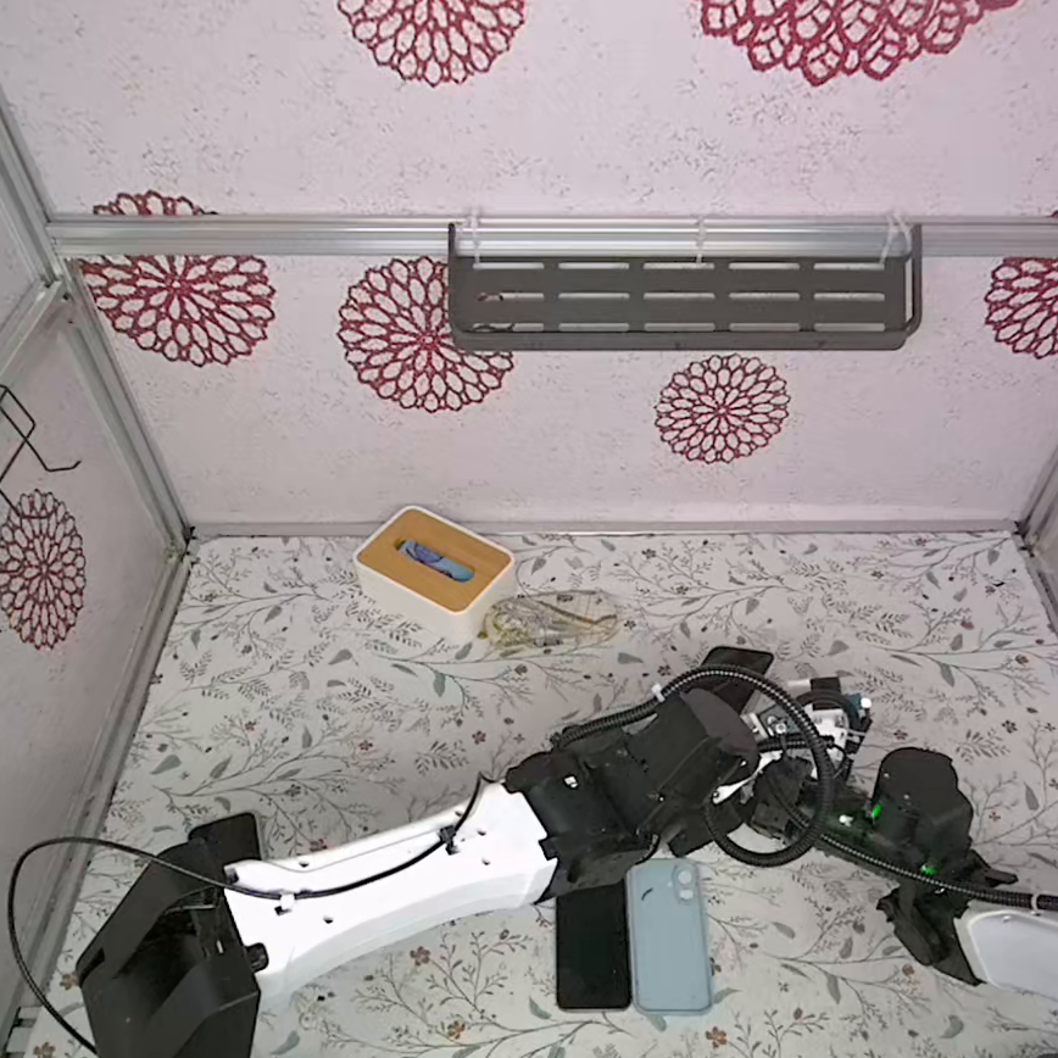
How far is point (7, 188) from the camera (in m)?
0.874
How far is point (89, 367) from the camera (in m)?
1.031
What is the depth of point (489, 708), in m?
1.057
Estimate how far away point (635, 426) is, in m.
1.164
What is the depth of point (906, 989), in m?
0.860
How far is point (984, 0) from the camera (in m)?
0.795
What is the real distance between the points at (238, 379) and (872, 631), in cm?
83.4
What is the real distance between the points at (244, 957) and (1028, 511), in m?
1.190
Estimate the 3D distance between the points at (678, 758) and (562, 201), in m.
0.637
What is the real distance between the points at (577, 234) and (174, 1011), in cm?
79.5
